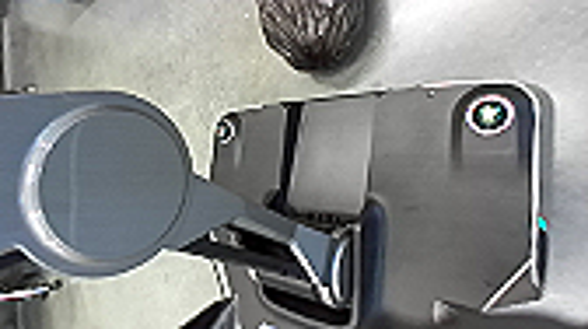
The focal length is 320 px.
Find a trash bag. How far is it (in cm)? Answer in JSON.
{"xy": [309, 26], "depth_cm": 74.7}
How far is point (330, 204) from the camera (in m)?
0.614
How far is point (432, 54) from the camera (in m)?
0.743
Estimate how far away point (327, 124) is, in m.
0.658
